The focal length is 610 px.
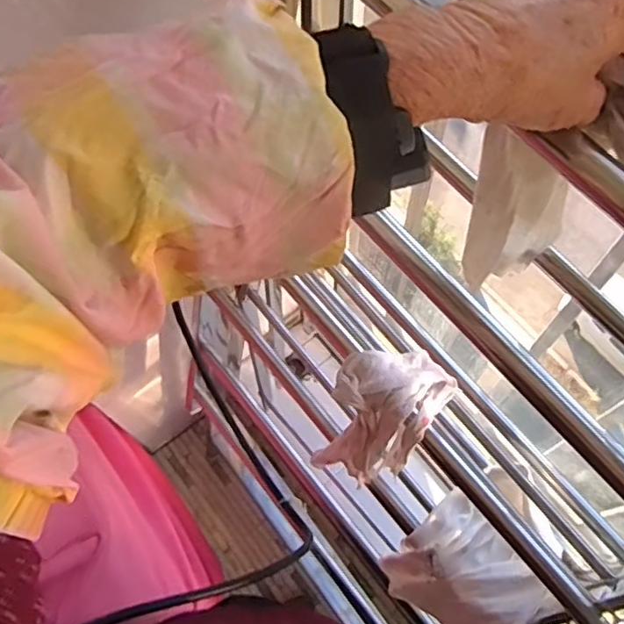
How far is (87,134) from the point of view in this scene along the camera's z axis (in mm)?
184

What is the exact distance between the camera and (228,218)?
0.661 ft

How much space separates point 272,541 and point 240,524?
0.080 m

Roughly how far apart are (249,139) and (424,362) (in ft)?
1.276

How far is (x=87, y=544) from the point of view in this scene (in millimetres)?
493

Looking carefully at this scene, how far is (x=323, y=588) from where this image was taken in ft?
3.897

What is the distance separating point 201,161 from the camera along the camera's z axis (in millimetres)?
188

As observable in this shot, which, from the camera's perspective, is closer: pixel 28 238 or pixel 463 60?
pixel 28 238

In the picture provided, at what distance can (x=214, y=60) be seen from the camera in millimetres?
190

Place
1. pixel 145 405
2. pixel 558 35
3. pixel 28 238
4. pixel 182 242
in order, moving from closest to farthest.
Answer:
1. pixel 28 238
2. pixel 182 242
3. pixel 558 35
4. pixel 145 405

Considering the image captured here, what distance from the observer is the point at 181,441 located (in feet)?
4.415

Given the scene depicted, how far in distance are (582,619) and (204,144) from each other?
454mm

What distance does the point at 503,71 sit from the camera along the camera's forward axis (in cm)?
22.2

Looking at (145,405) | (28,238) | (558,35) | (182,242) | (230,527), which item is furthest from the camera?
(230,527)

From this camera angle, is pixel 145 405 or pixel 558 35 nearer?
pixel 558 35

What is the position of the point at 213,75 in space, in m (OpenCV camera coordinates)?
(-0.030, -0.072, 0.190)

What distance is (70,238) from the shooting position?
191 mm

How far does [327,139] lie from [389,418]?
0.346m

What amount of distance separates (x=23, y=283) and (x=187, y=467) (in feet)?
3.986

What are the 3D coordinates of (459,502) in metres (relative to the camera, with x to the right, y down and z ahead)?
(0.146, 0.188, 0.588)

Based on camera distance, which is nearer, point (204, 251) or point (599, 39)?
point (204, 251)

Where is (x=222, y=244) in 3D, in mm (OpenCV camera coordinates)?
(-30, -23, 209)

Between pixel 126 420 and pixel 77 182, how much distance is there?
1011 mm
